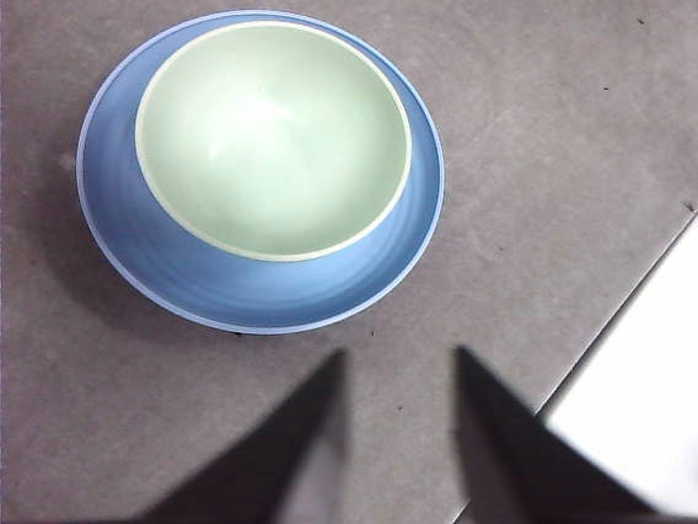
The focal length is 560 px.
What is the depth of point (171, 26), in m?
0.359
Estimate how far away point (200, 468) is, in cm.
27.9
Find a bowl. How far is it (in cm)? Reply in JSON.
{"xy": [274, 142], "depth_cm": 33.8}
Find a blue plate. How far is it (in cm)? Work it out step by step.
Pixel: (219, 289)
Edge pixels: (76, 171), (443, 171)
Span in pixels = 443 - 76 = 367 px
Actual span ~ 19.7 cm
Distance from the camera = focal length * actual span / span in pixels = 560 * 19.7 / 367 = 30.1 cm
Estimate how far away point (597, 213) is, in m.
0.382
